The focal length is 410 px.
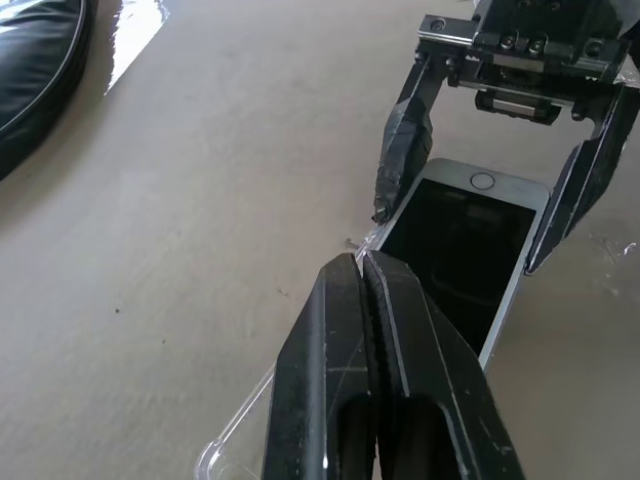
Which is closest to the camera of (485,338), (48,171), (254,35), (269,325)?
(485,338)

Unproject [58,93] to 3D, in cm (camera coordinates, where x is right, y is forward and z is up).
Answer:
(-15.5, 23.9, 8.7)

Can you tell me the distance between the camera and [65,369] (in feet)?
0.504

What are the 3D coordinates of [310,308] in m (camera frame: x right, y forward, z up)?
(-0.002, 0.072, -0.012)

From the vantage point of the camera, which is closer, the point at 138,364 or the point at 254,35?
the point at 138,364

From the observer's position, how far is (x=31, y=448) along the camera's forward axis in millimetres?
136

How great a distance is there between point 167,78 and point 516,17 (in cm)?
22.0

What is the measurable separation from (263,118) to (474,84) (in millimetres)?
126

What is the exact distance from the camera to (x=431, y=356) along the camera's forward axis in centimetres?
6.2

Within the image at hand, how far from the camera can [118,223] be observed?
199 millimetres

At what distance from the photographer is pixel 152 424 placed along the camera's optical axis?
14.1 centimetres

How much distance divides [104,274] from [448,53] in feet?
0.593

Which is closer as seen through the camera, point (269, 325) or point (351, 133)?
point (269, 325)

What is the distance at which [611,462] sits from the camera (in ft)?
0.425

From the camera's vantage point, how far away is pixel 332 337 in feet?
0.209

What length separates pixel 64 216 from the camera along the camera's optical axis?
0.202m

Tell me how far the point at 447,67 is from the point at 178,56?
200mm

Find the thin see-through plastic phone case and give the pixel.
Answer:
(232, 444)
